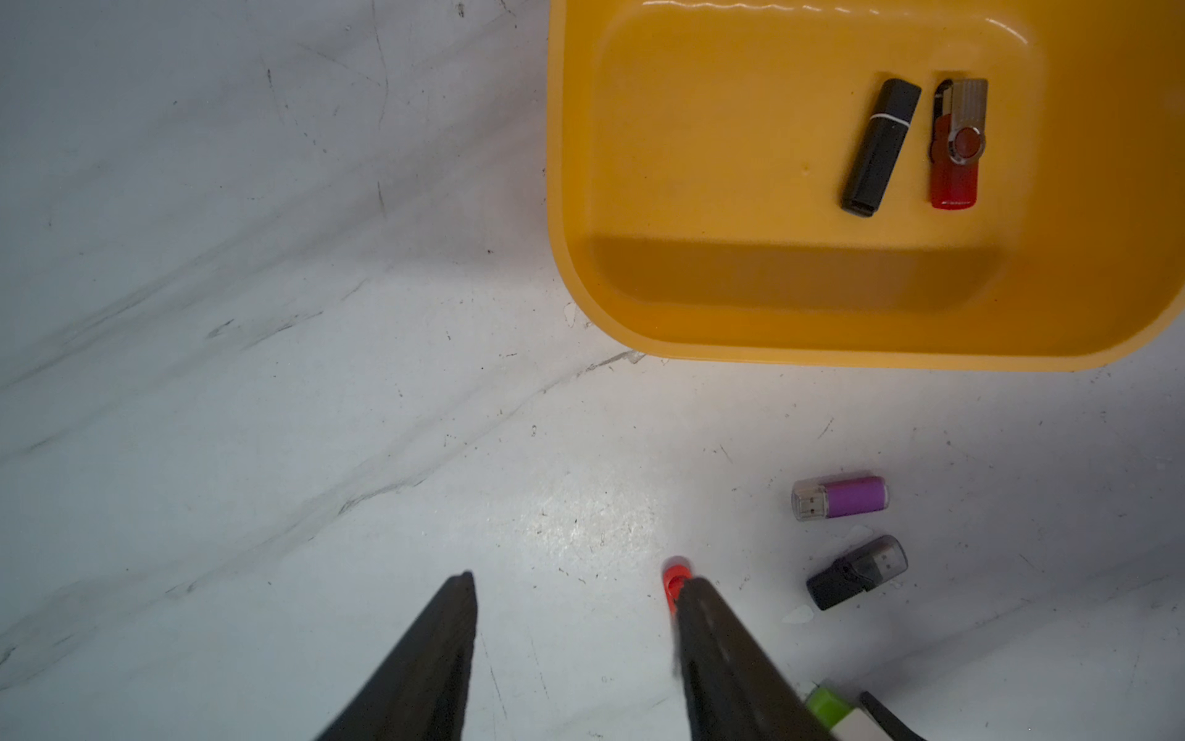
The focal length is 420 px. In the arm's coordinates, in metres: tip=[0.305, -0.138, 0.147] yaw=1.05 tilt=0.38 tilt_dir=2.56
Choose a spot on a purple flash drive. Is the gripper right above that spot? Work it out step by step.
Purple flash drive: pixel (858, 495)
Spot straight below the gripper: (579, 443)
Offset right in the image ~ 0.149 m
Offset up in the image ~ -0.026 m
Image right, in the arm's axes = (cos(yaw), sin(yaw)) = (cos(1.05), sin(1.05)) = (0.498, 0.867)
Image up, in the arm's axes = (-sin(yaw), cos(yaw)) = (-0.867, 0.498)
Move = offset right * image right + offset up * image up = 0.149 * (0.498, 0.867) + (-0.026) * (-0.867, 0.498) = (0.097, 0.116) m
Goal = tip + move = (0.305, -0.138) + (0.097, 0.116) = (0.402, -0.022) m
Distance to move = sqrt(0.097**2 + 0.116**2) = 0.151 m
Lined up (within 0.02 m)? 0.151 >= 0.02, so no
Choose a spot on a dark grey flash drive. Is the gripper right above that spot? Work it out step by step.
Dark grey flash drive: pixel (890, 119)
Spot straight below the gripper: (579, 443)
Offset right in the image ~ 0.145 m
Offset up in the image ~ 0.148 m
Image right, in the arm's axes = (cos(yaw), sin(yaw)) = (cos(1.05), sin(1.05)) = (0.498, 0.867)
Image up, in the arm's axes = (-sin(yaw), cos(yaw)) = (-0.867, 0.498)
Move = offset right * image right + offset up * image up = 0.145 * (0.498, 0.867) + 0.148 * (-0.867, 0.498) = (-0.056, 0.199) m
Goal = tip + move = (0.305, -0.138) + (-0.056, 0.199) = (0.249, 0.061) m
Distance to move = sqrt((-0.056)**2 + 0.199**2) = 0.207 m
Lined up (within 0.02 m)? 0.207 >= 0.02, so no
